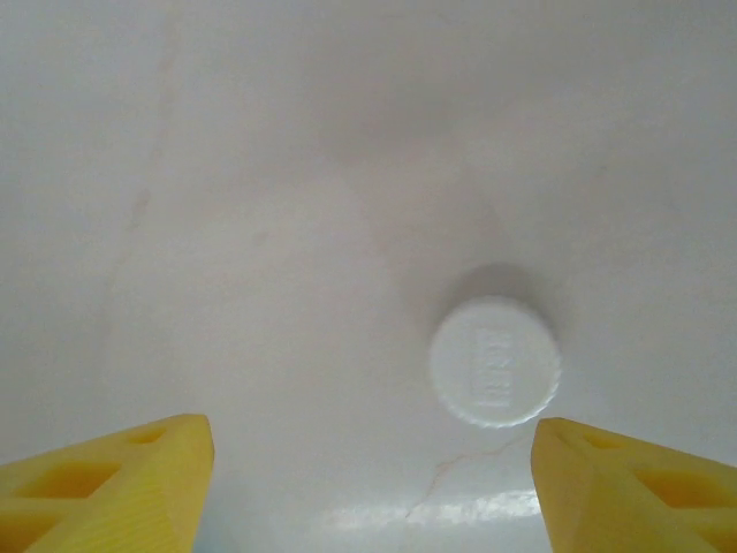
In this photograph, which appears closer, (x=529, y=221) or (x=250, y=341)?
(x=529, y=221)

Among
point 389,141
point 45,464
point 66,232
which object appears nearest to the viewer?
point 45,464

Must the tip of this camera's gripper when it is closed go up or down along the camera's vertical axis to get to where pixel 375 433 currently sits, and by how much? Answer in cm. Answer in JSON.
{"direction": "down", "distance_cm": 2.7}

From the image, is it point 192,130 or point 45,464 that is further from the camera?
point 192,130

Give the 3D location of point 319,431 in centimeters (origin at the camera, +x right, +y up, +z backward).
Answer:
(-1.9, -6.2, -18.2)

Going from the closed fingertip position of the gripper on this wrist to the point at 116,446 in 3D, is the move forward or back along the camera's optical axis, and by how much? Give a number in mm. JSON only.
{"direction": "back", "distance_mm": 18}

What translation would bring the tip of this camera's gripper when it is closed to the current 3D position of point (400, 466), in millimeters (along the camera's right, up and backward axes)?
(12, -39, -79)

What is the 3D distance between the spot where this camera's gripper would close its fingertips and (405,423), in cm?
8.0

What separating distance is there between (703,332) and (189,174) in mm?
193

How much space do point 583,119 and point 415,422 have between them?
4.66 inches

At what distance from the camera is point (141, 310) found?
0.204 metres

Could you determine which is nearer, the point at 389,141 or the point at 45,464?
the point at 45,464

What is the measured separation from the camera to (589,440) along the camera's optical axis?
0.260 feet

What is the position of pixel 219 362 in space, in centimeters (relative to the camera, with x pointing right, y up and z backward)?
(-6.3, -3.7, -19.4)

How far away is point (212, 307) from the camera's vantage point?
191mm

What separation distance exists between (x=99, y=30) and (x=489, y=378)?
21.3 cm

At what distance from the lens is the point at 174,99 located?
18.5 centimetres

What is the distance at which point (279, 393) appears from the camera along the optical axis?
186 mm

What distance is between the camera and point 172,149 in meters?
0.189

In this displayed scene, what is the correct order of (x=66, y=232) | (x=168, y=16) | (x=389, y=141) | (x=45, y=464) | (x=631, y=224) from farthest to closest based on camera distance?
1. (x=66, y=232)
2. (x=168, y=16)
3. (x=389, y=141)
4. (x=631, y=224)
5. (x=45, y=464)

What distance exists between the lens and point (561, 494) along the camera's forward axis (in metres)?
0.082

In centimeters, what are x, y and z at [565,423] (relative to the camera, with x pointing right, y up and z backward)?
(3.8, -2.8, -8.6)

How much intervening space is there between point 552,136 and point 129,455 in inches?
5.56

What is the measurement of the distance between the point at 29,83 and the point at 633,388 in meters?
0.281

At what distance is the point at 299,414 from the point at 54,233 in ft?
0.485

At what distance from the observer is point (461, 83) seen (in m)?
0.150

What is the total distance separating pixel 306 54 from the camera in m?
0.165
